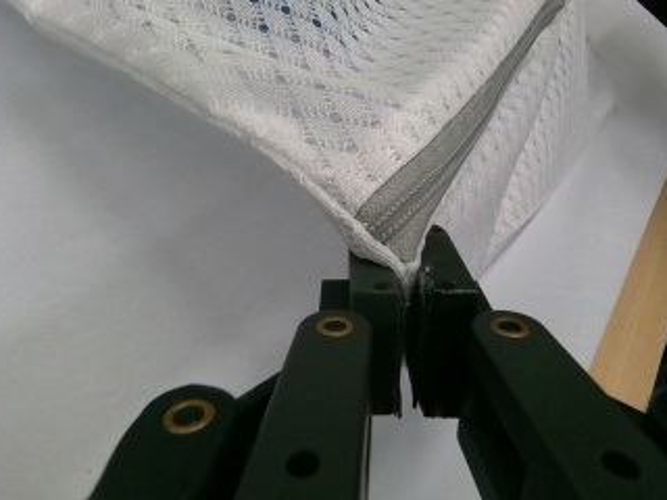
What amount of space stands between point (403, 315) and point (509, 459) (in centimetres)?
3.0

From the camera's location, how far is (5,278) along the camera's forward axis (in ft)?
0.409

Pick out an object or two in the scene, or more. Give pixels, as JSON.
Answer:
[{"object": "grey zipper", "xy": [449, 157]}]

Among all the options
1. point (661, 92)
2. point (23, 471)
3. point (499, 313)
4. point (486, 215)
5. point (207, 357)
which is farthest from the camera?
point (661, 92)

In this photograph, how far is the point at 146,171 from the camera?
0.150 metres

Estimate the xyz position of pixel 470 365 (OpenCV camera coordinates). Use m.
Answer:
(0.023, 0.019, 0.075)

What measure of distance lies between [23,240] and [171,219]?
40 millimetres

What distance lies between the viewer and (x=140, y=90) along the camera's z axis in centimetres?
16.1

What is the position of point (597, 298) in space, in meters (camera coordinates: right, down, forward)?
(0.121, 0.023, 0.203)

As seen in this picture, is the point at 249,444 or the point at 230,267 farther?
the point at 230,267

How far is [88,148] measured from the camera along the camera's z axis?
14.6cm

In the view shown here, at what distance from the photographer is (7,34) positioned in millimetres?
152

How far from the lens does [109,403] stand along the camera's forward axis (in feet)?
0.398

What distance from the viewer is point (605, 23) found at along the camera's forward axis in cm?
31.6

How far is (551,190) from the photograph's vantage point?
0.715 ft

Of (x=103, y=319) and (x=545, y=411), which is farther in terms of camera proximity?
(x=103, y=319)

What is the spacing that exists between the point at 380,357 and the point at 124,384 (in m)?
0.079

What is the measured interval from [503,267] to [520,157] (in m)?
0.049
